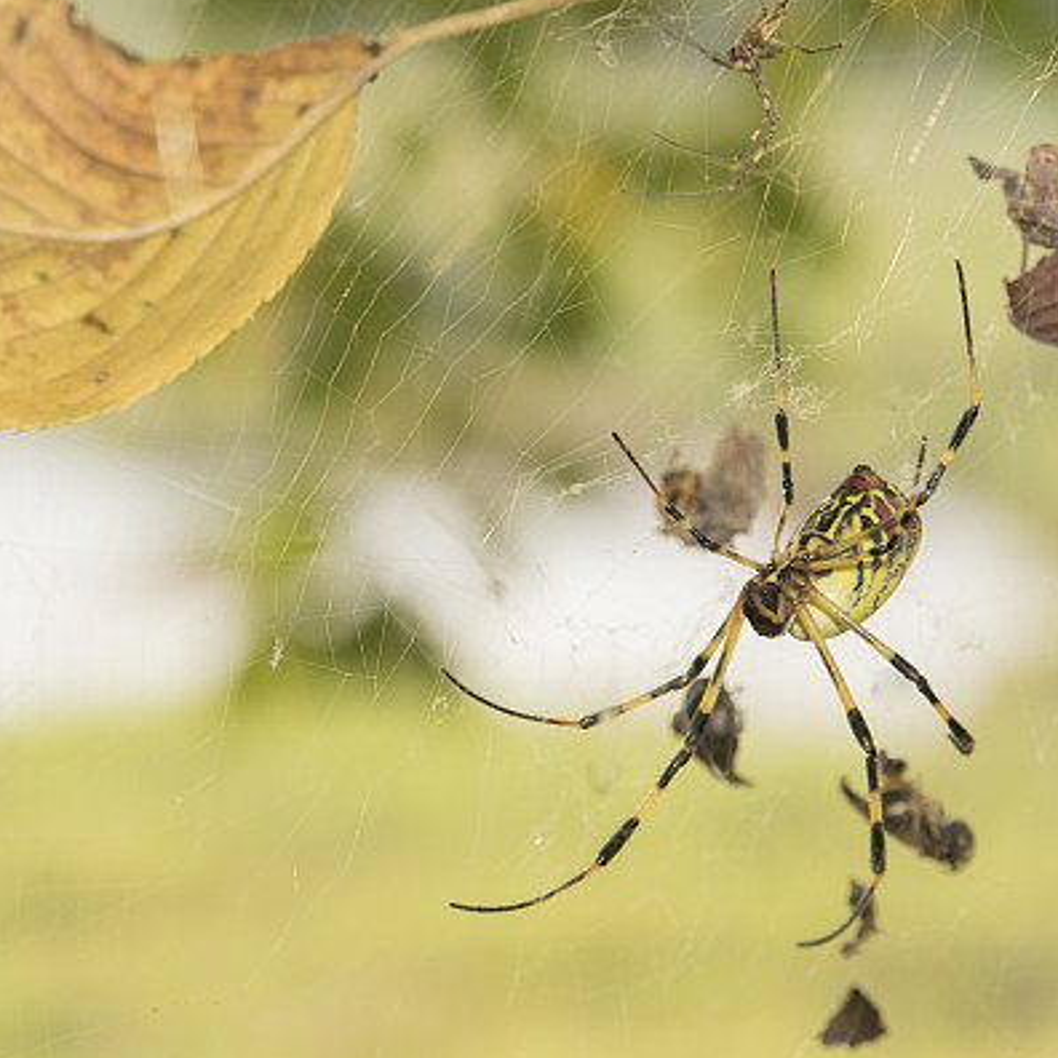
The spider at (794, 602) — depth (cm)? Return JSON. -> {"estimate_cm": 20.6}
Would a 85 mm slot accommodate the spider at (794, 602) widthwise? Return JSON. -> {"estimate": true}
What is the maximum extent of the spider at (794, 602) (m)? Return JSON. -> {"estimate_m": 0.073}
